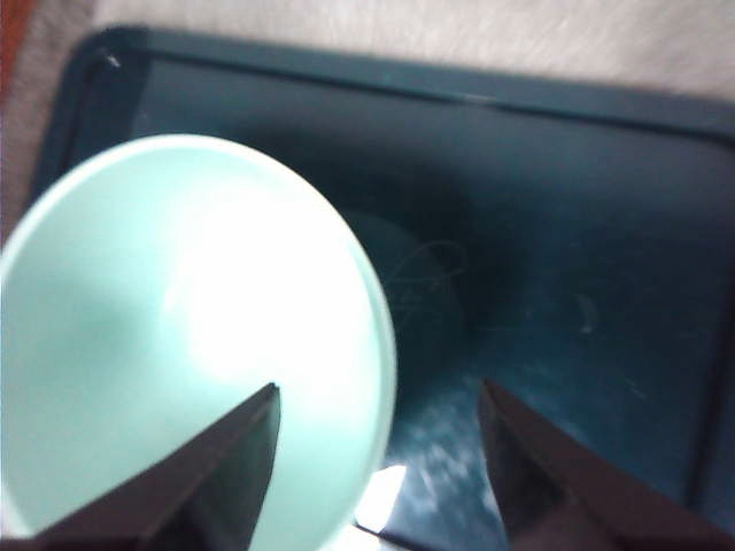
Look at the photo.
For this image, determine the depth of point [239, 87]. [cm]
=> It's 19 centimeters away.
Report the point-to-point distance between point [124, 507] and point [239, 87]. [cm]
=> 16 centimeters or so.
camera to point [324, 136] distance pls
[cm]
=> About 18 centimeters.
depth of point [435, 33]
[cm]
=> Looks like 18 centimeters.
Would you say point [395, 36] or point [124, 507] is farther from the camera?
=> Point [395, 36] sits farther back.
